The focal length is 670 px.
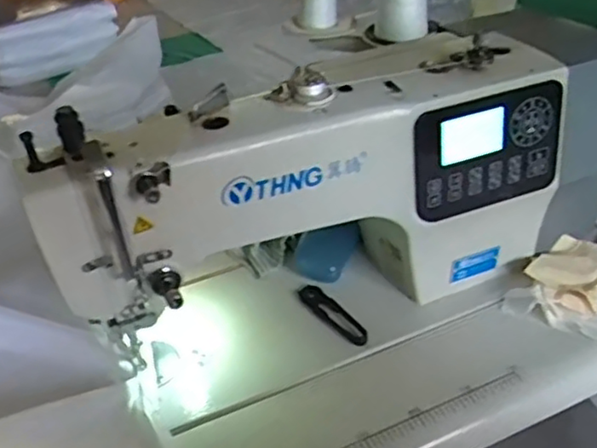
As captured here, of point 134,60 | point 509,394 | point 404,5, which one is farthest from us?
point 134,60

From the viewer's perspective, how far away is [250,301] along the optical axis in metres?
0.711

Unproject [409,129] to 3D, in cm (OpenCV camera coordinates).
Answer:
(9.2, -7.8, 55.4)

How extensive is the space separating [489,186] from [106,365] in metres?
0.387

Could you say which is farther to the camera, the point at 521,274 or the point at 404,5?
the point at 404,5

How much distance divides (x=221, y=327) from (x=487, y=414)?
0.924ft

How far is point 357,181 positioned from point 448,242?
127 mm

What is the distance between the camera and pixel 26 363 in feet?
1.987

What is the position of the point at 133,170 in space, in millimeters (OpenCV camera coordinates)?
(-118, -38, 484)

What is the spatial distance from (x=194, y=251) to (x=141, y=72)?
1.655m

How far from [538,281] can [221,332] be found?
0.326 m

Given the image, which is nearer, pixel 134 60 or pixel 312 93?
pixel 312 93

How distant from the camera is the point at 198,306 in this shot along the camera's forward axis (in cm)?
72.5

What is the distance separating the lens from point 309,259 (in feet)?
2.302

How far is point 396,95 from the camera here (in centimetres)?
55.9

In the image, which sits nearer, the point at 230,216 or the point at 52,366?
the point at 230,216

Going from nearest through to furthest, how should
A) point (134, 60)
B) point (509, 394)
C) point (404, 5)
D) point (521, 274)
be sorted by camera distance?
1. point (509, 394)
2. point (521, 274)
3. point (404, 5)
4. point (134, 60)

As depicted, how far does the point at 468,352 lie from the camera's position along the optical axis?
672mm

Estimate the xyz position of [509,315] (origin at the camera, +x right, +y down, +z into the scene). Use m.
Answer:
(0.208, 0.090, 0.655)

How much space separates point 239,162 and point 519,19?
440 mm

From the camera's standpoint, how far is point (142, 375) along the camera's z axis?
0.614m

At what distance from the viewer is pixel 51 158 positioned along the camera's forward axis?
1.653ft

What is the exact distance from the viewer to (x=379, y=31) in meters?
1.002
